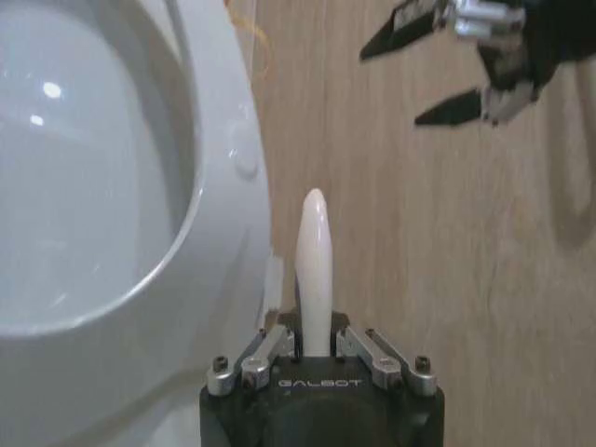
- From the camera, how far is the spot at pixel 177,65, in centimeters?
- approximately 35.3 cm
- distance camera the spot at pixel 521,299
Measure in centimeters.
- approximately 43.3 cm
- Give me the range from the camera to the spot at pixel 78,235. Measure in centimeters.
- approximately 27.1 cm
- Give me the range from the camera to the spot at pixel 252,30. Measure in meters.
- approximately 0.904 m
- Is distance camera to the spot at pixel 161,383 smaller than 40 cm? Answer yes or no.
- yes
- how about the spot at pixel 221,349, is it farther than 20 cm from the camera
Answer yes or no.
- yes
